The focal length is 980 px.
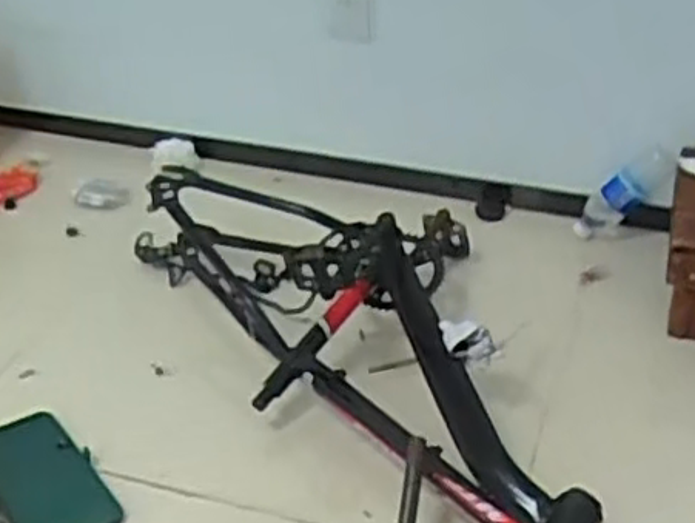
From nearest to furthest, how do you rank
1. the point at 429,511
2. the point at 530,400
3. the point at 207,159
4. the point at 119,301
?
the point at 429,511 < the point at 530,400 < the point at 119,301 < the point at 207,159

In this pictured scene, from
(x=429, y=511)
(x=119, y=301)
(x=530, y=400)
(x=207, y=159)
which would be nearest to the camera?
(x=429, y=511)

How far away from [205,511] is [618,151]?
1.048m

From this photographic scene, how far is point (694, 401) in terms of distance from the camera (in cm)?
135.0

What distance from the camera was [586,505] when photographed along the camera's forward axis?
3.880 feet

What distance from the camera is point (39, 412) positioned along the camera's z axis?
139.1 cm

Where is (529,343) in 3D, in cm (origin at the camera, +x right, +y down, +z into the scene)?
(28.5, 12.8, 152.0)

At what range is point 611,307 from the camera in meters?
1.597

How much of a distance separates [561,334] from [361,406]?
427mm

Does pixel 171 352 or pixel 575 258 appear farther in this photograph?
pixel 575 258

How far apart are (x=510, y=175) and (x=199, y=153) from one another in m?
0.587

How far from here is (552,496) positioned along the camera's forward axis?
1.251m

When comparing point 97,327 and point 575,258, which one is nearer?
point 97,327

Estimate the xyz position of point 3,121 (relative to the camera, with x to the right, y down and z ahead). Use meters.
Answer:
(-0.691, -0.282, 2.003)

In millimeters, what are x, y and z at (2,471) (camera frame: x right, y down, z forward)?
(-454, 276, 1301)

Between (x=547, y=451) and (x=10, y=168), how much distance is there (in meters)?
1.094

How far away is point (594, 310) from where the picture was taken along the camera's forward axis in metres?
1.601

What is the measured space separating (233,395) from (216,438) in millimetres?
76

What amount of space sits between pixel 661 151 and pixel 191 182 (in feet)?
2.715

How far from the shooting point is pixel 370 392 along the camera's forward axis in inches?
54.96

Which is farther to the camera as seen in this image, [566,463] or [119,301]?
[119,301]

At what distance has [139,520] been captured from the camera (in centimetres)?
125.9

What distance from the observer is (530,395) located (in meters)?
1.438
